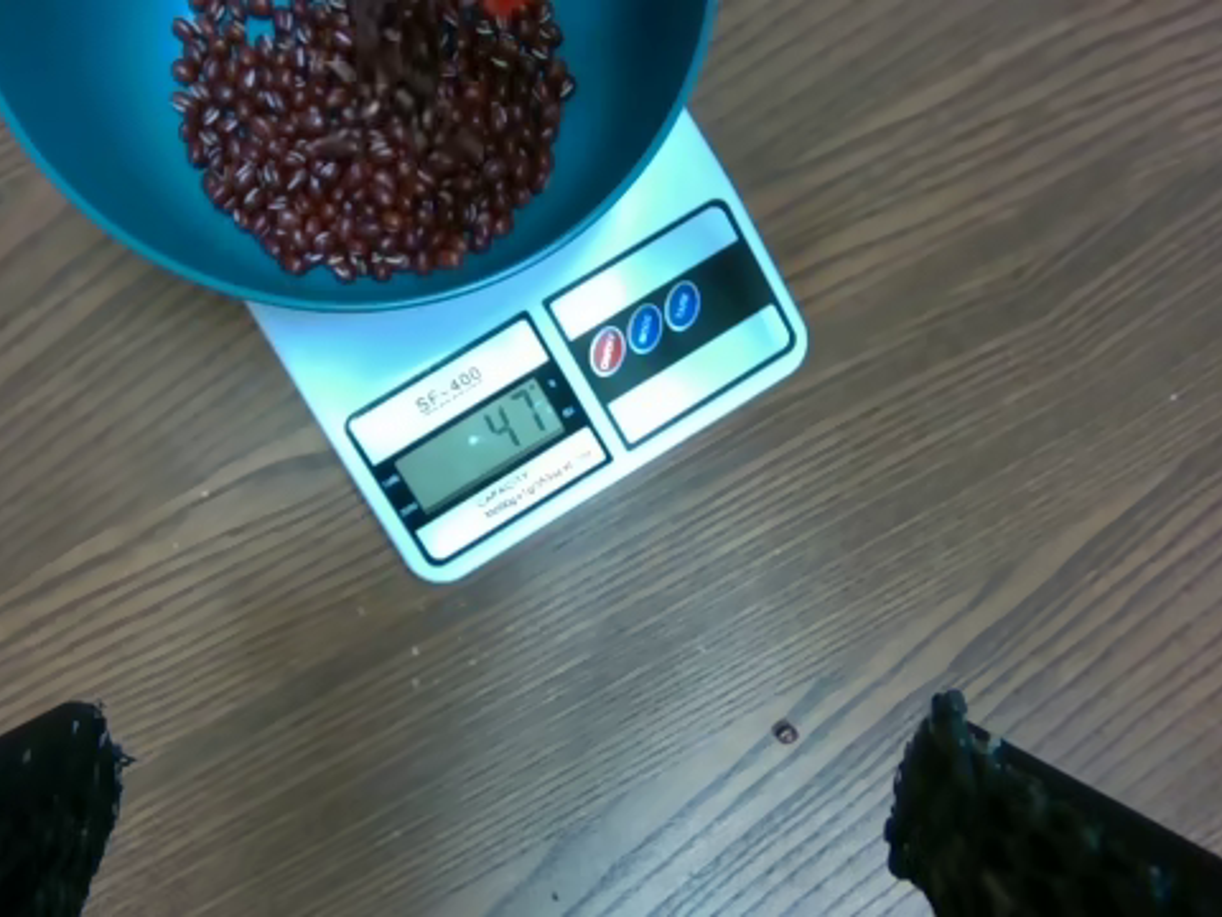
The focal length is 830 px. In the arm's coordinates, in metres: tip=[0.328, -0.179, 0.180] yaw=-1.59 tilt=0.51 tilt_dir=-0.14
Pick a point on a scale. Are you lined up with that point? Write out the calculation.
Scale: at (500, 396)
Spot straight below the gripper: (482, 584)
Error right in the picture ~ 0.005 m
Error up in the picture ~ 0.062 m
Picture right, in the arm's axes = (cos(yaw), sin(yaw)) = (cos(-1.59), sin(-1.59)) = (-0.019, -1.000)
Picture up, in the arm's axes = (-sin(yaw), cos(yaw)) = (1.000, -0.019)
Move = error right * picture right + error up * picture up = 0.005 * (-0.019, -1.000) + 0.062 * (1.000, -0.019) = (0.062, -0.006) m
Goal = tip + move = (0.328, -0.179) + (0.062, -0.006) = (0.390, -0.185) m
Distance to move = sqrt(0.062**2 + (-0.006)**2) = 0.062 m
Lined up (within 0.02 m)? 0.062 >= 0.02, so no
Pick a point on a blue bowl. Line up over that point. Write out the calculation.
Blue bowl: at (75, 54)
Spot straight below the gripper: (482, 584)
Error right in the picture ~ -0.106 m
Error up in the picture ~ 0.140 m
Picture right, in the arm's axes = (cos(yaw), sin(yaw)) = (cos(-1.59), sin(-1.59)) = (-0.019, -1.000)
Picture up, in the arm's axes = (-sin(yaw), cos(yaw)) = (1.000, -0.019)
Move = error right * picture right + error up * picture up = -0.106 * (-0.019, -1.000) + 0.140 * (1.000, -0.019) = (0.142, 0.103) m
Goal = tip + move = (0.328, -0.179) + (0.142, 0.103) = (0.470, -0.076) m
Distance to move = sqrt(0.142**2 + 0.103**2) = 0.175 m
Lined up to begin with (within 0.02 m)? 0.175 >= 0.02, so no
